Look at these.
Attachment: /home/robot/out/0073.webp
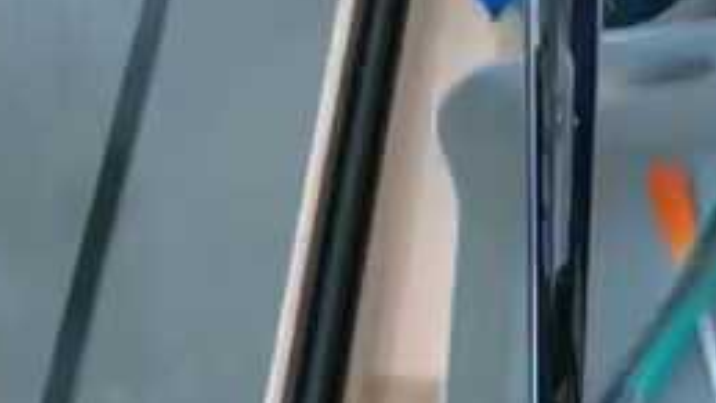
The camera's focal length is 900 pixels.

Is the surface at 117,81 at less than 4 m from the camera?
Yep.
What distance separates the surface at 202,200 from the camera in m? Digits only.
1.69
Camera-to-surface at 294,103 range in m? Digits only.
1.67
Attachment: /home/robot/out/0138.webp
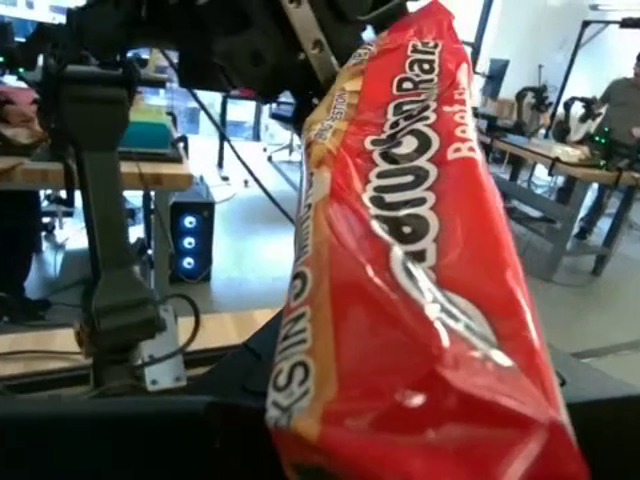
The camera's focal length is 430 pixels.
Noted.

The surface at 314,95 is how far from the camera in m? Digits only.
0.20
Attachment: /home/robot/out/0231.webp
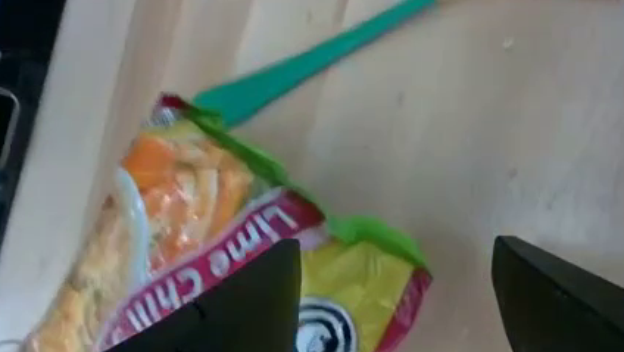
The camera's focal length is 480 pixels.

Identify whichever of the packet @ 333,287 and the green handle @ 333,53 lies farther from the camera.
green handle
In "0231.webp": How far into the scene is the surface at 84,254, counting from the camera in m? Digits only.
0.16
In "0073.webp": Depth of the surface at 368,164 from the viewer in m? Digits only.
0.43
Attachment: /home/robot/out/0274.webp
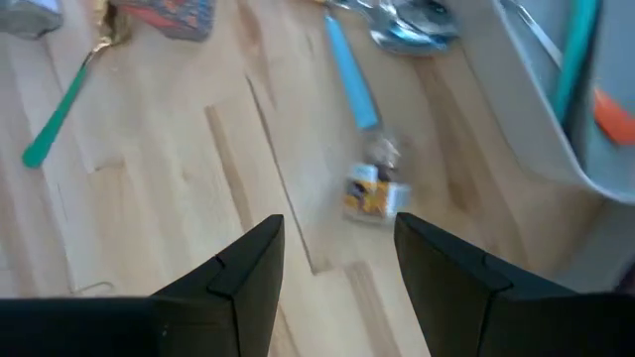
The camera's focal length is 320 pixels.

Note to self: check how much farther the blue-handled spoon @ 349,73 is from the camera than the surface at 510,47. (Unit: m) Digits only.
0.08
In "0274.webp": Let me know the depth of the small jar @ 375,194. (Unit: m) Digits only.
0.19
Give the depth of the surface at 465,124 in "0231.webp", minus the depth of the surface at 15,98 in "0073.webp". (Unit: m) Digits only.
-1.97
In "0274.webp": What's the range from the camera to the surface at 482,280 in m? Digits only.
0.06
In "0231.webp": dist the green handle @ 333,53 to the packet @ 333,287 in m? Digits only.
0.09
